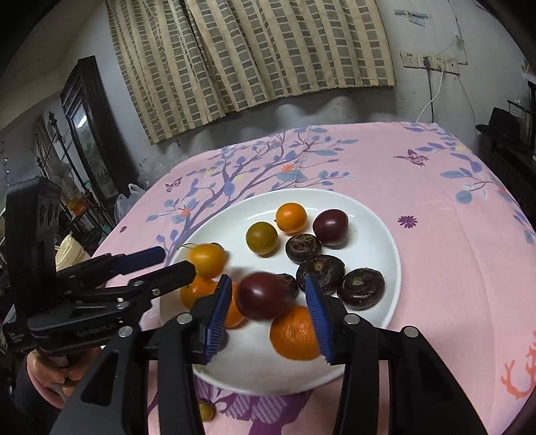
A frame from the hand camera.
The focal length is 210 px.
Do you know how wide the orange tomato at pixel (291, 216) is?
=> It's about 3.7 cm across.
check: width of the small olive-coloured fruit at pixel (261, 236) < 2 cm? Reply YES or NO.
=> NO
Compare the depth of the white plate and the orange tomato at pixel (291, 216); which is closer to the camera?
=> I'd say the white plate.
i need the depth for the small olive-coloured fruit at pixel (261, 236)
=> The camera is 23.1 cm from the small olive-coloured fruit at pixel (261, 236).
